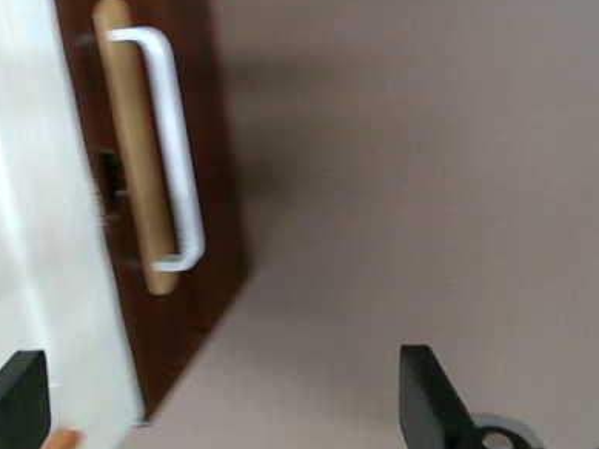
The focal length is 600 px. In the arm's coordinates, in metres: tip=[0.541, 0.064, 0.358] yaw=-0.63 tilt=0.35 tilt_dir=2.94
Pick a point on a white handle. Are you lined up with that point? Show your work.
White handle: at (179, 176)
Going straight down, the gripper lands at: (385, 74)
Offset right in the image ≈ -0.113 m
Offset up in the image ≈ -0.045 m
Image right, in the arm's axes = (cos(yaw), sin(yaw)) = (cos(-0.63), sin(-0.63)) = (0.808, -0.589)
Image up, in the arm's axes = (-sin(yaw), cos(yaw)) = (0.589, 0.808)
Move = offset right * image right + offset up * image up = -0.113 * (0.808, -0.589) + (-0.045) * (0.589, 0.808) = (-0.118, 0.030) m
Goal = tip + move = (0.541, 0.064) + (-0.118, 0.030) = (0.423, 0.094) m
Length of the move = sqrt((-0.118)^2 + 0.030^2) = 0.122 m
Lined up (within 0.02 m)? 0.122 >= 0.02, so no
